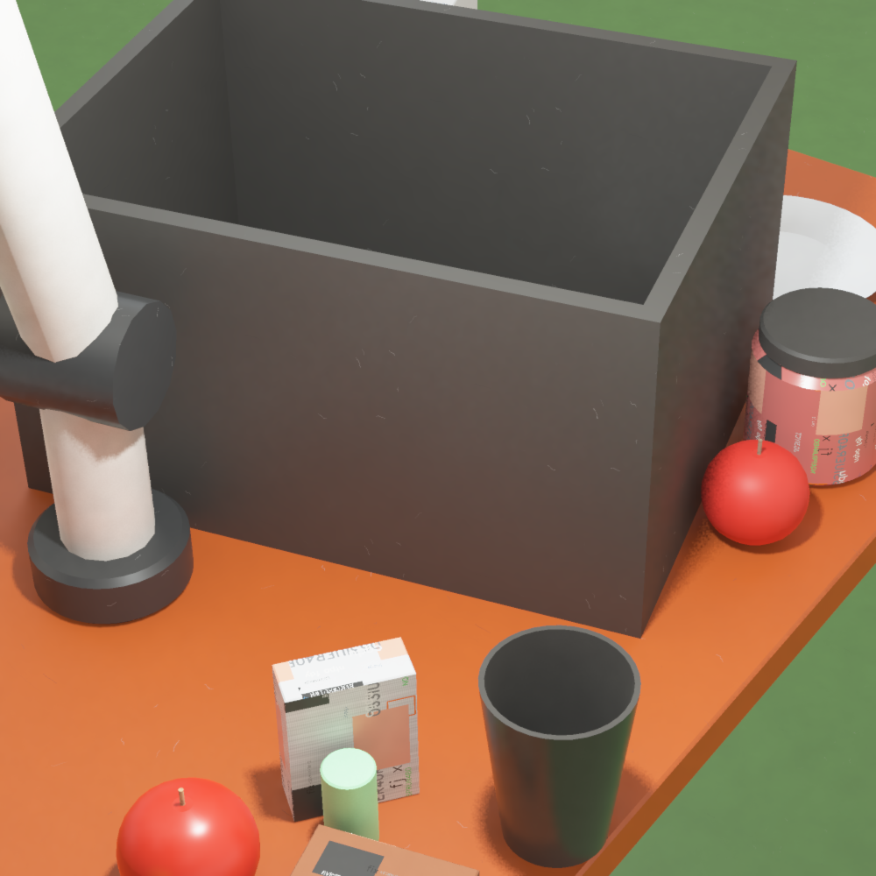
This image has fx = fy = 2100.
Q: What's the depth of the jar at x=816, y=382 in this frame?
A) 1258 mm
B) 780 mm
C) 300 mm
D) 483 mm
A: A) 1258 mm
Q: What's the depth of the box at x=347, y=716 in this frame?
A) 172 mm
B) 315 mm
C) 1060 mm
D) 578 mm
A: C) 1060 mm
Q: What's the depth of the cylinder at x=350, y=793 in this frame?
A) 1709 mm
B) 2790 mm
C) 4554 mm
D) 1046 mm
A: D) 1046 mm
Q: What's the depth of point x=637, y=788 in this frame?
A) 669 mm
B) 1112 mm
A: B) 1112 mm
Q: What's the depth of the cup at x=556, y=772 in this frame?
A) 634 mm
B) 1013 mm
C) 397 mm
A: B) 1013 mm
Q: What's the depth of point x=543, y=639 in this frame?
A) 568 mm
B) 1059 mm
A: B) 1059 mm
